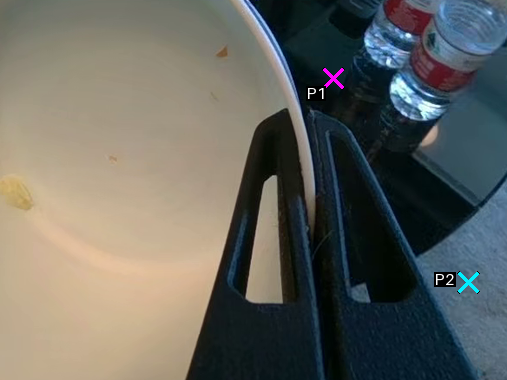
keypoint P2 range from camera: 996mm
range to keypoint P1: 610mm
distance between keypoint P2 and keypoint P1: 561mm
